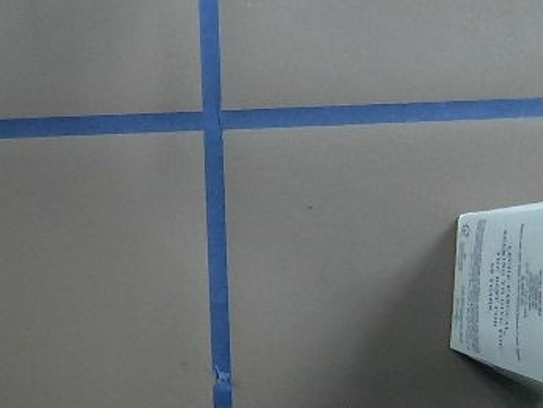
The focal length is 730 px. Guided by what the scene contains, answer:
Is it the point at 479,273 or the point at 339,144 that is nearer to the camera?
the point at 479,273

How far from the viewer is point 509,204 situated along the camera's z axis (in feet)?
1.293

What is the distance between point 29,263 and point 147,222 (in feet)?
0.212

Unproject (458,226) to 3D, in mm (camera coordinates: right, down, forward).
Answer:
(96, 12, 391)

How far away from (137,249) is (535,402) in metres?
0.223

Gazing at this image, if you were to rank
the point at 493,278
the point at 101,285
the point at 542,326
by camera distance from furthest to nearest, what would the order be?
the point at 101,285
the point at 493,278
the point at 542,326

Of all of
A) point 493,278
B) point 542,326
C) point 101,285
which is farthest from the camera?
point 101,285

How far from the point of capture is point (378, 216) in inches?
15.22

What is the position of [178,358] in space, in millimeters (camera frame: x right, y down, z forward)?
(-48, 80, 373)

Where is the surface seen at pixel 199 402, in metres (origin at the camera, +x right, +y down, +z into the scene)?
(-0.037, 0.103, 0.374)

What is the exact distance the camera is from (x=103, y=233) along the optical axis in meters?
0.371

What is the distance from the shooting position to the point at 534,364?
0.993ft

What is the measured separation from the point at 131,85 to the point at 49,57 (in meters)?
0.044

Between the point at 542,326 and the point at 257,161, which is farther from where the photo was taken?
the point at 257,161

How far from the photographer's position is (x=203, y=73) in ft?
1.243

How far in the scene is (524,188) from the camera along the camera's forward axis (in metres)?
0.395

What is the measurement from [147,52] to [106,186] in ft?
0.233

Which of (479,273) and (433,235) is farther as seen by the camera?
(433,235)

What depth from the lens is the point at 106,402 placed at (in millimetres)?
368

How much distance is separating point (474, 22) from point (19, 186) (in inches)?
9.70

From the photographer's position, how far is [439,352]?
38.8cm

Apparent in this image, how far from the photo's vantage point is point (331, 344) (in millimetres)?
382
